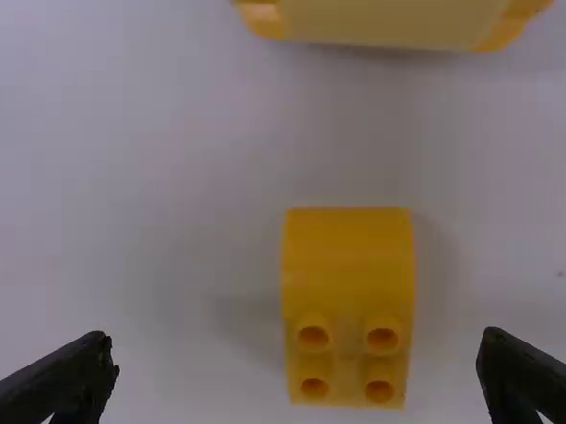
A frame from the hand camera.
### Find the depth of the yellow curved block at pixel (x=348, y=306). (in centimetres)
8.4

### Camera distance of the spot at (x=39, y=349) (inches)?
5.4

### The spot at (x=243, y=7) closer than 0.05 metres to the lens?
No.

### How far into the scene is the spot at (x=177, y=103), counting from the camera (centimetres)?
9.6

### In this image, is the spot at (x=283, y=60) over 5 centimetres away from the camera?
Yes.

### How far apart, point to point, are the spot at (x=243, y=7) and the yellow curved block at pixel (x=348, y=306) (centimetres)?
6.4

